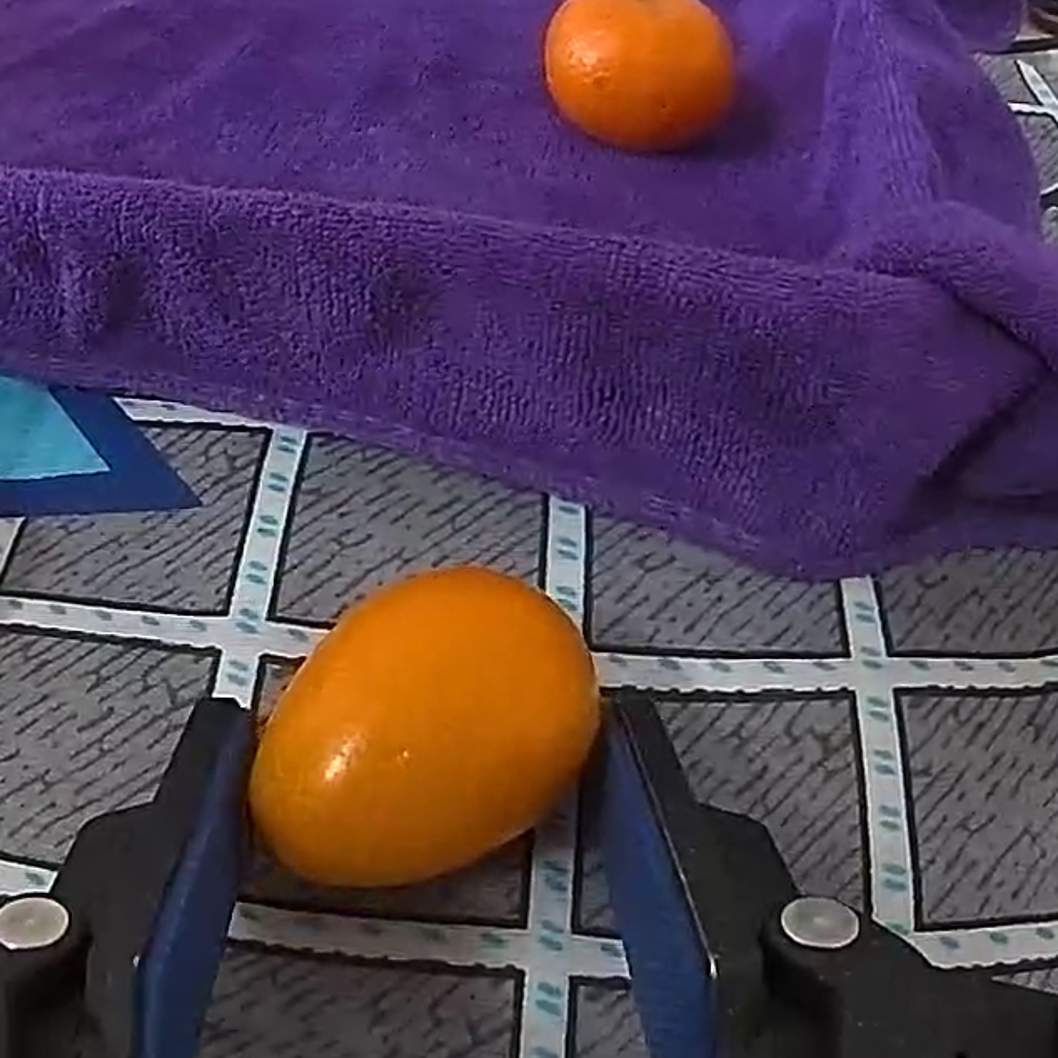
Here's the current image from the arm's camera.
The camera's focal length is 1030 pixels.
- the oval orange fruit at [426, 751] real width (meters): 0.04
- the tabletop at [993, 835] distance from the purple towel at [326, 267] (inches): 5
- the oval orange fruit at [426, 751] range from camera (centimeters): 10
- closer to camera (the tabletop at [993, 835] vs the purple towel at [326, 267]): tabletop
